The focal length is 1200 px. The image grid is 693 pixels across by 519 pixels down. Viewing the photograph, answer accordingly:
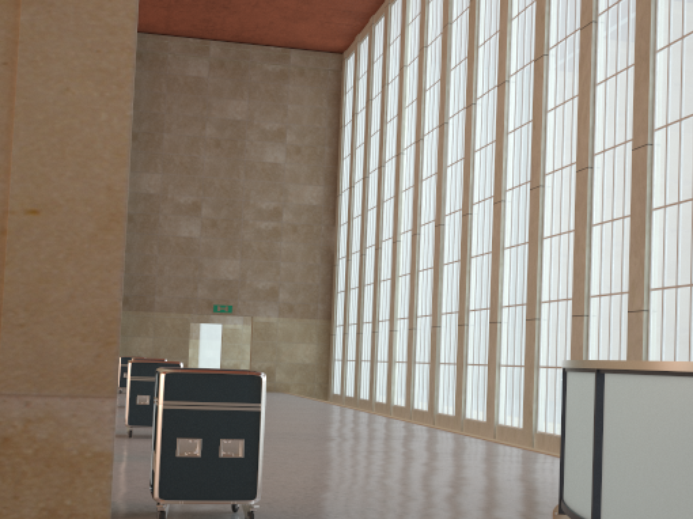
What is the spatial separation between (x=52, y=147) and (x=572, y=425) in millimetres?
7946

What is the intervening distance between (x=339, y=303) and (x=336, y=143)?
8307 millimetres

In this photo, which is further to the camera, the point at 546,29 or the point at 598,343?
the point at 546,29

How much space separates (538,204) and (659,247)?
7.23 metres

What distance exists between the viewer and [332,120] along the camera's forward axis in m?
61.7

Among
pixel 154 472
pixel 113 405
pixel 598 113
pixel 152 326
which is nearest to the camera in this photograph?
pixel 113 405

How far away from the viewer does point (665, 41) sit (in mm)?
24662

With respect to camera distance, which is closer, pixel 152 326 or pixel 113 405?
pixel 113 405

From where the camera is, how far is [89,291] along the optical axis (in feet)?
19.5

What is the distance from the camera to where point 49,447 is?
585 centimetres

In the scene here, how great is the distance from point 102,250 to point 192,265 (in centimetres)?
5422

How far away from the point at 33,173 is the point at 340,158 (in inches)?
2173

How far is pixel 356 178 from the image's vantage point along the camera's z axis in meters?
57.1

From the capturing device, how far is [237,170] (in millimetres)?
60569

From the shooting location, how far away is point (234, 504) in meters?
13.0

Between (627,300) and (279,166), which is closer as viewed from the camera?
(627,300)

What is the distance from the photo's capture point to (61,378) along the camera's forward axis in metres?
5.88

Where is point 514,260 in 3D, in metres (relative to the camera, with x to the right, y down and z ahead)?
(4.71, 0.02, 33.48)

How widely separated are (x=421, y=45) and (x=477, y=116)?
816cm

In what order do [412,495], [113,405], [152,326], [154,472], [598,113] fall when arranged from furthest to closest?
[152,326], [598,113], [412,495], [154,472], [113,405]

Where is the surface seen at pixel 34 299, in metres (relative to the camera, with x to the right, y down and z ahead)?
(-1.48, 0.19, 5.89)

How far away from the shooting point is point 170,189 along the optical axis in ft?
196

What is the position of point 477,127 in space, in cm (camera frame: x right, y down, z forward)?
(415, -418, 3783)
